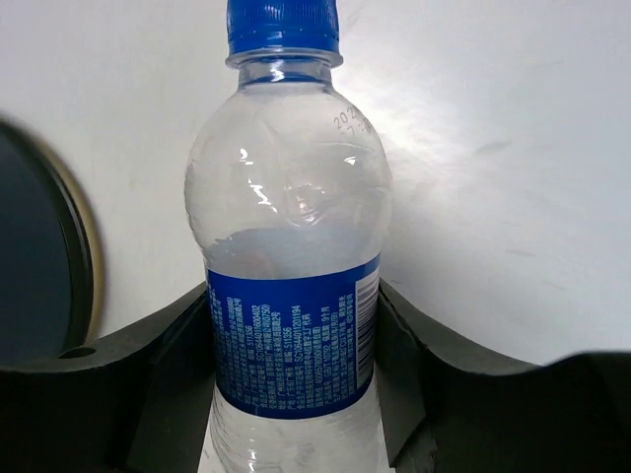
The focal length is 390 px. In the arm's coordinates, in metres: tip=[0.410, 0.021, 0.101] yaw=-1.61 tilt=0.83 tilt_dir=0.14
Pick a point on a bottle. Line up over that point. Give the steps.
Bottle: at (288, 189)
Where the gripper would land: (299, 285)
Offset right in the image ≈ 0.012 m (measured parallel to the ground, though from here the point appears left of the landing spot)
Offset up in the image ≈ 0.033 m
Image right, in the arm's axes = (cos(yaw), sin(yaw)) = (cos(-1.61), sin(-1.61)) = (-0.039, -0.999)
Image up, in the arm's axes = (-sin(yaw), cos(yaw)) = (0.999, -0.039)
Move = offset right * image right + offset up * image up = 0.012 * (-0.039, -0.999) + 0.033 * (0.999, -0.039) = (0.032, -0.013) m
Target = tip + move = (0.410, 0.021) + (0.032, -0.013) = (0.442, 0.008) m
Distance to move = sqrt(0.032^2 + (-0.013)^2) = 0.035 m
Lined up before the move (within 0.02 m)? 0.035 >= 0.02, so no
